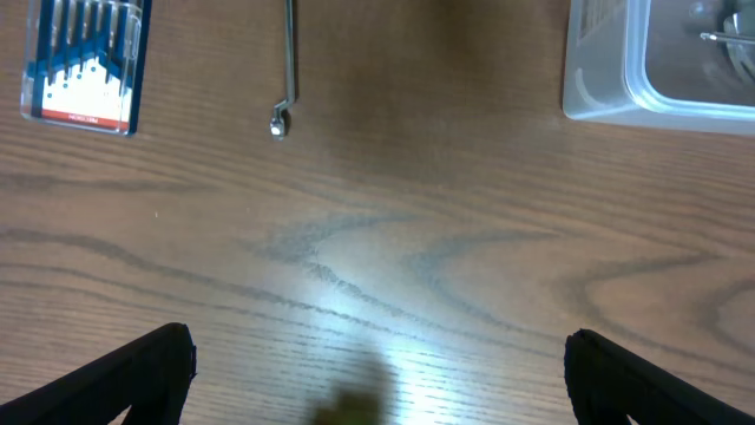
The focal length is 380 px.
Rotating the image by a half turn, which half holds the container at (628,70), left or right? left
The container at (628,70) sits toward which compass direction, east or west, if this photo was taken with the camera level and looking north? east
